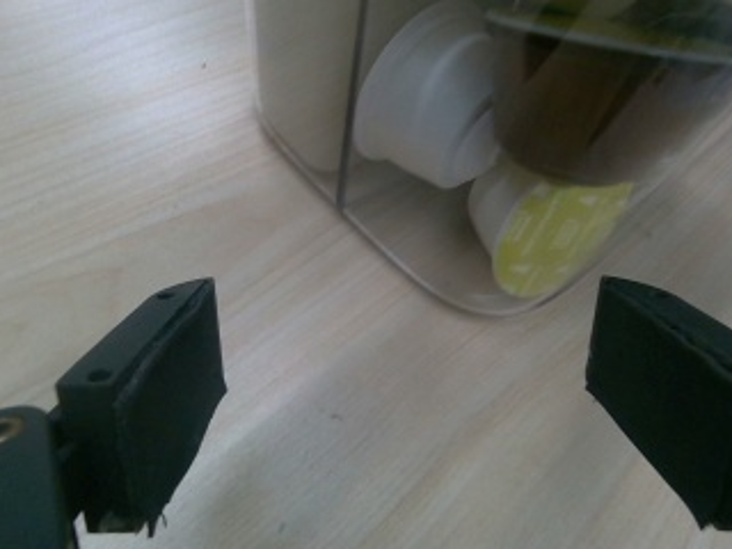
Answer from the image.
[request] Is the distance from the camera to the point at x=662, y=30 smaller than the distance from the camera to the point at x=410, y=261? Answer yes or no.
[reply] Yes
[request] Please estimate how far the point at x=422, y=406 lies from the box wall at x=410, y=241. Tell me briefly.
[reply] About 0.059 m.
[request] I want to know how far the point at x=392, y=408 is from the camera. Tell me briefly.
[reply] It's 0.145 m away.
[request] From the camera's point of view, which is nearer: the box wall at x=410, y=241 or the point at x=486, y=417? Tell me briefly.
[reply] It looks like the point at x=486, y=417 is nearer.
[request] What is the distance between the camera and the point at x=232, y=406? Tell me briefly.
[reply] Around 0.138 m.
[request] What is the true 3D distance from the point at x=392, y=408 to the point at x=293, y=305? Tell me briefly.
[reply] Around 0.045 m.
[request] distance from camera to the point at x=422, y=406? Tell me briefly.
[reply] It's roughly 0.147 m from the lens.
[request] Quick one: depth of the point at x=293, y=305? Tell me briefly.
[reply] Somewhere near 0.159 m.
